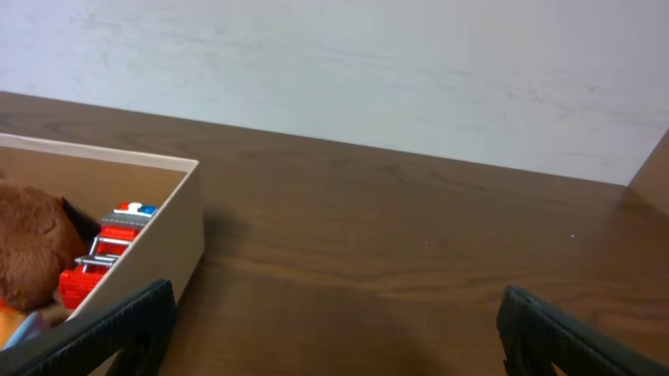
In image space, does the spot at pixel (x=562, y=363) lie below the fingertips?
Yes.
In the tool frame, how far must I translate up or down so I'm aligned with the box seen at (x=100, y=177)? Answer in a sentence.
Move 41 mm down.
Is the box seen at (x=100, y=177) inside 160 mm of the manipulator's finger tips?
no
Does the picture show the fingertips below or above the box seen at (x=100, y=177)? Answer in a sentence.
In the picture, the fingertips are below the box seen at (x=100, y=177).
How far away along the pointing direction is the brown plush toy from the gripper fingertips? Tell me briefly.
Around 121 mm forward.
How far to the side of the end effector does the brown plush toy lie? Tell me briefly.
Something like 201 mm left.
